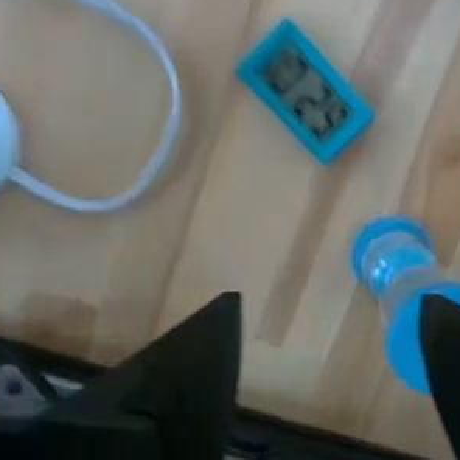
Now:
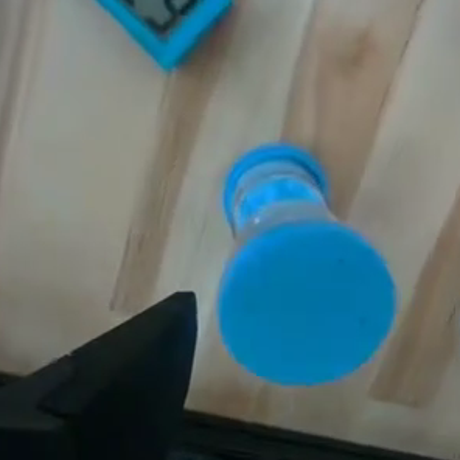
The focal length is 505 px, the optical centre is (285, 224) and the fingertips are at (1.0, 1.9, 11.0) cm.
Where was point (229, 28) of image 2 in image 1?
[368, 134]
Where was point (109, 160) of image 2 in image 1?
[268, 226]
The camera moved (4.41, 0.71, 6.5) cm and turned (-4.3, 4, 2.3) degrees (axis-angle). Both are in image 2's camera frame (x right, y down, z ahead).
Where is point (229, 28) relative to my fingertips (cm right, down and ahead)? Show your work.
In image 1: (368, 134)
Lens distortion: small
With the camera's turn undone = (368, 134) rotated by (4.3, -4, -2.3) degrees = (329, 93)
Parallax in x = 329 - 229 = 100 px
Pixels from centre = 329 - 285 = 44 px
Depth = (focal length · move right - pixels from centre · move ahead) / parallax = (505 · 4.41 - 44 · 6.5) / 100 = (2227.05 - 286) / 100 = 1941.05 / 100 = 19.4 cm
Right of the camera = (x - centre x) · depth / focal length = (229 - 285) · 19.4 / 505 = -2.2 cm
Down from the camera = (y - centre y) · depth / focal length = (28 - 224) · 19.4 / 505 = -7.5 cm
Offset = (right, down, depth) - fingertips = (-2.2, -7.5, 19.4) - (1.0, 1.9, 11.0) = (-3.2, -9.4, 8.4) cm
Between the fingers? no
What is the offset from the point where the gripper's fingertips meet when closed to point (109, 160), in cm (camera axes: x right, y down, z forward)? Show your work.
In image 1: (268, 226)
Lens distortion: small
With the camera's turn undone = (268, 226) rotated by (4.3, -4, -2.3) degrees = (232, 189)
Parallax in x = 232 - 109 = 123 px
Pixels from centre = 232 - 285 = -53 px
Depth = (focal length · move right - pixels from centre · move ahead) / parallax = (505 · 4.41 - (-53) · 6.5) / 123 = (2227.05 - (-344.5)) / 123 = 2571.55 / 123 = 20.9 cm
Right of the camera = (x - centre x) · depth / focal length = (109 - 285) · 20.9 / 505 = -7.3 cm
Down from the camera = (y - centre y) · depth / focal length = (160 - 224) · 20.9 / 505 = -2.6 cm
Offset = (right, down, depth) - fingertips = (-7.3, -2.6, 20.9) - (1.0, 1.9, 11.0) = (-8.3, -4.5, 9.9) cm
Between the fingers? no
